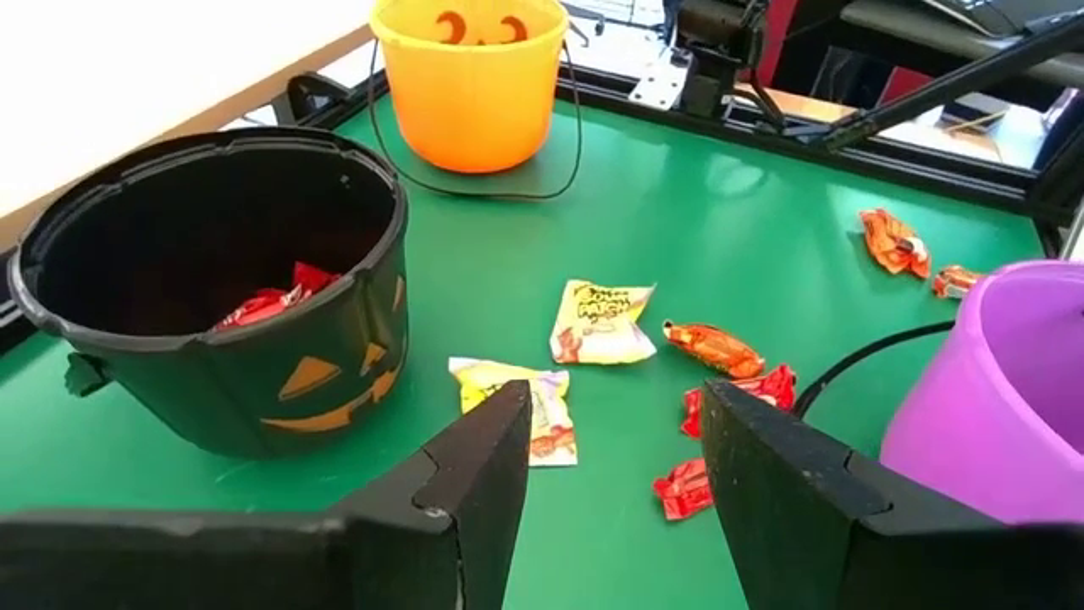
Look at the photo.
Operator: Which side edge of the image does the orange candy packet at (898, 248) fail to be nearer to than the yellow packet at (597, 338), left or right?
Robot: Left.
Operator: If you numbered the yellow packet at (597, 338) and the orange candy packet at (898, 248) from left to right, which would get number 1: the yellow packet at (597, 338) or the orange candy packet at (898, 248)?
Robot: The yellow packet.
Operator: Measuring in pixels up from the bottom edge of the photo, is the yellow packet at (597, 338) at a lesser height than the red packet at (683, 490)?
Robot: No.
